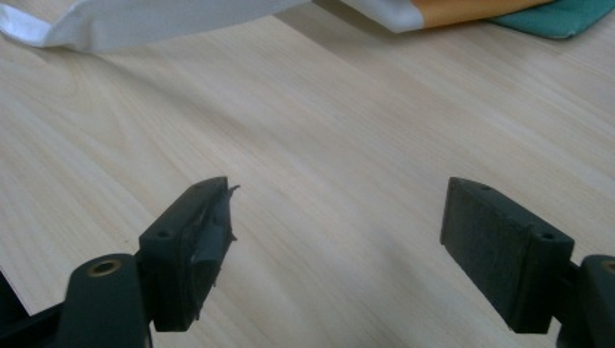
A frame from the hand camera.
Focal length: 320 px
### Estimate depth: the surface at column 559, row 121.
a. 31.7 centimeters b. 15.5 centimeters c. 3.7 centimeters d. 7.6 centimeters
b. 15.5 centimeters

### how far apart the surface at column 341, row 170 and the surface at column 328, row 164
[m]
0.007 meters

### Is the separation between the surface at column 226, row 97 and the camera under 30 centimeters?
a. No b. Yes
b. Yes

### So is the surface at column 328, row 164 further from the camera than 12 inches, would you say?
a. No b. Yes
a. No

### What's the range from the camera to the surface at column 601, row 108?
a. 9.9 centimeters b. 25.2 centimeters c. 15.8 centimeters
c. 15.8 centimeters

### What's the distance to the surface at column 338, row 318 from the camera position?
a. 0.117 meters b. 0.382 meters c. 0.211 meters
a. 0.117 meters

